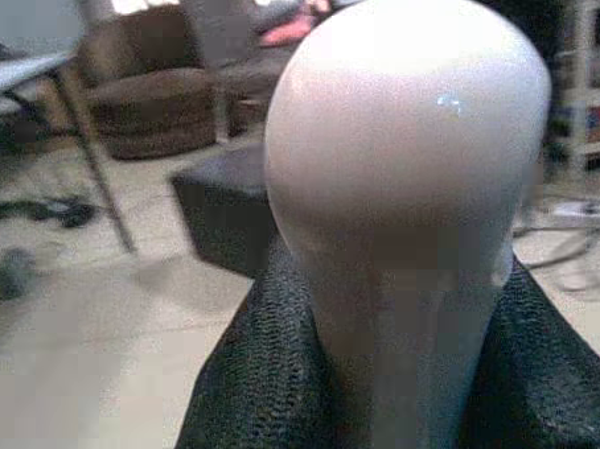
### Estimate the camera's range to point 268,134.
6.1 centimetres

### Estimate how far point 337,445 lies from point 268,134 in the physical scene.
4.1 centimetres

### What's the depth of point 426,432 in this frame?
6.6 centimetres

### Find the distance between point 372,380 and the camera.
6.0 centimetres

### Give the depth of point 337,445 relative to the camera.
7.2 centimetres

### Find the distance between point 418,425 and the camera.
6.4 centimetres

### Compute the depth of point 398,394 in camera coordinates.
6.1 centimetres

